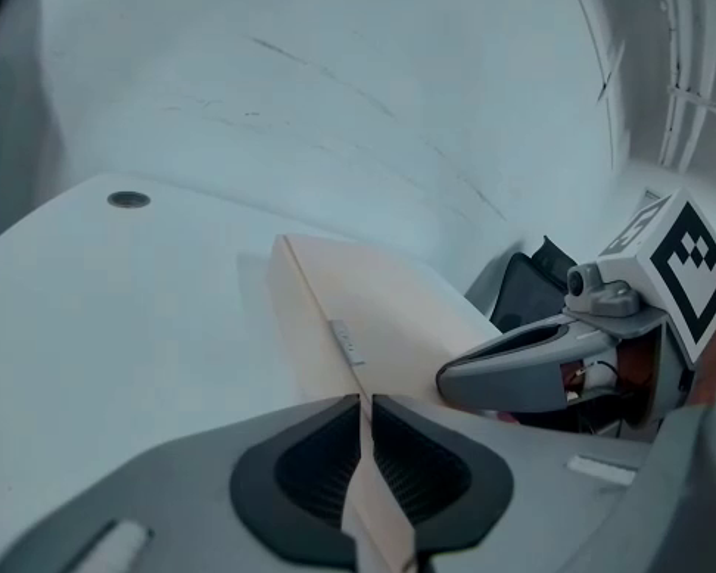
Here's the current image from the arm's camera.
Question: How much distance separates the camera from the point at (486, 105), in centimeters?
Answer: 47.6 cm.

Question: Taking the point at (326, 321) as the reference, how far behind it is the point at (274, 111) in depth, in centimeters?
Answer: 18.7 cm.

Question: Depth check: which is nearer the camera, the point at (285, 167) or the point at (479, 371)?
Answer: The point at (479, 371).

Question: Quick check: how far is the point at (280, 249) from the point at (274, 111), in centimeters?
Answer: 33.1 cm.

